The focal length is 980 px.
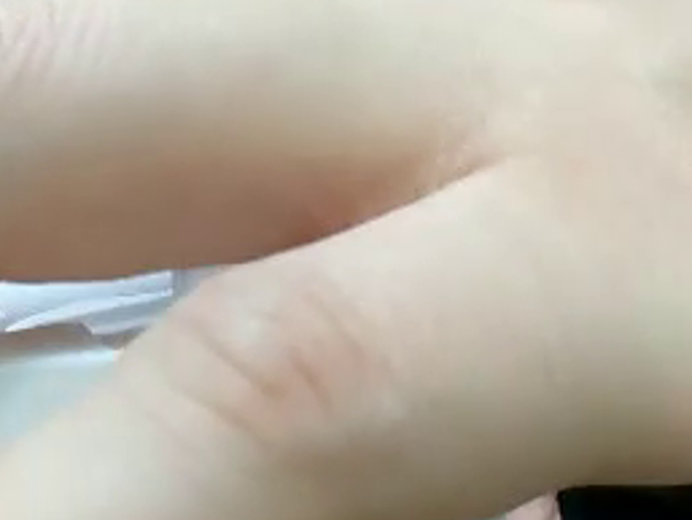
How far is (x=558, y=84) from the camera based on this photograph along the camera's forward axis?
0.272 feet

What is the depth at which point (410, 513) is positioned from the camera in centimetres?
6.9

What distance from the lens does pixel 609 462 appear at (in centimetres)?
7.5

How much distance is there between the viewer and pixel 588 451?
7.3cm

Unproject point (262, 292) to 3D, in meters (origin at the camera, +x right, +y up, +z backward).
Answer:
(-0.006, -0.002, -0.069)

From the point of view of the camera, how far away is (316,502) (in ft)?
0.21

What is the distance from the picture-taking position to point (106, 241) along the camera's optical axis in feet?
0.27

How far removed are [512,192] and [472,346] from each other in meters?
0.01

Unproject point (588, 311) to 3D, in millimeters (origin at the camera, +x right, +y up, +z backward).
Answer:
(18, -3, -71)

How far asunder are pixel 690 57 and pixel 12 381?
68 mm

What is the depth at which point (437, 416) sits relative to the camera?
0.07m

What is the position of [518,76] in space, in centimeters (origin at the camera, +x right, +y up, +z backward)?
(1.5, 1.6, -8.3)

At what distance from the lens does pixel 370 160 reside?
8.1 centimetres

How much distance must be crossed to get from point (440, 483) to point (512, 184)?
0.078 feet

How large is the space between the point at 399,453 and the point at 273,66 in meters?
0.03

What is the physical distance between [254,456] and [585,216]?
31 millimetres

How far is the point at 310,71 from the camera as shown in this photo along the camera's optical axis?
3.16 inches
